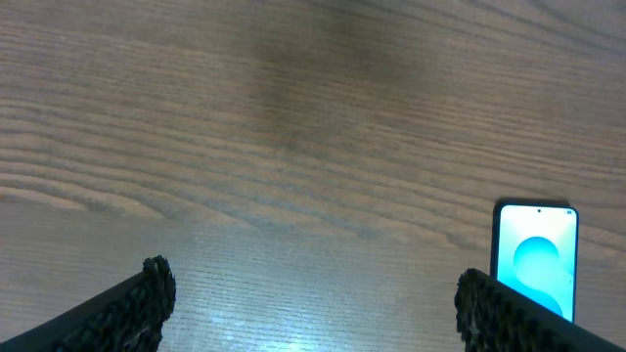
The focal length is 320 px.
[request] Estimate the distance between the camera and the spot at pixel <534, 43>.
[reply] 29.0 cm
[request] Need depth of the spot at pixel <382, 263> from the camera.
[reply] 27.4 cm
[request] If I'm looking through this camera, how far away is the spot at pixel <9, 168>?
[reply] 25.0 cm
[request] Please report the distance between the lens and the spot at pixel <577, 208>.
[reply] 29.0 cm
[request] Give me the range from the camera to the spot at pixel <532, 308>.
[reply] 7.1 cm
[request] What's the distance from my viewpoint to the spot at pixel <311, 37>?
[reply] 27.3 cm
